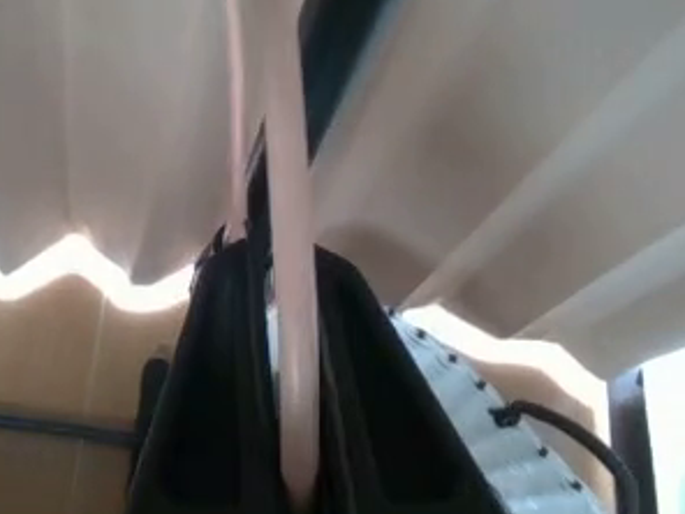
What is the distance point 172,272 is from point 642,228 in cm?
59.0

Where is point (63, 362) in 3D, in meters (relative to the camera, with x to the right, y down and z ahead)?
(-0.378, 0.143, 0.975)

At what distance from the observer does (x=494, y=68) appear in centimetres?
65.4

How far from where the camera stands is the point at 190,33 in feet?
2.00

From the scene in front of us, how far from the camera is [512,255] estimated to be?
97.7 centimetres

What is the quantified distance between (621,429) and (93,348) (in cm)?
78.2

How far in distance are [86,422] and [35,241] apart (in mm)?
250

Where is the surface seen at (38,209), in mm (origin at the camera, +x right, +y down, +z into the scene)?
(-368, -58, 873)

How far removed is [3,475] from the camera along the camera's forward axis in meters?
0.90

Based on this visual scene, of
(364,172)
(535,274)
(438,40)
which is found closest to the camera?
(438,40)

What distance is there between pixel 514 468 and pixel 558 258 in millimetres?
336

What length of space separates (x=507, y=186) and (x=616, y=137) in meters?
0.12

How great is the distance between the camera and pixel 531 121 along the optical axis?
28.46 inches

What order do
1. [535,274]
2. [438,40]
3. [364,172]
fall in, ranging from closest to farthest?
[438,40] < [364,172] < [535,274]

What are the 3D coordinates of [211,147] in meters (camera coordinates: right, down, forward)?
(-0.135, -0.111, 0.766)

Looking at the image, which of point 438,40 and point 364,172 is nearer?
point 438,40

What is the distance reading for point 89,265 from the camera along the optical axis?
3.344 feet

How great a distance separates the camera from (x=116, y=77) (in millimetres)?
652

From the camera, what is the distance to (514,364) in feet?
3.90

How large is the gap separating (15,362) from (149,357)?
7.14 inches

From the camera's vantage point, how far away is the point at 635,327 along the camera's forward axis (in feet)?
3.66

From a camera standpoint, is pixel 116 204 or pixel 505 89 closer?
pixel 505 89
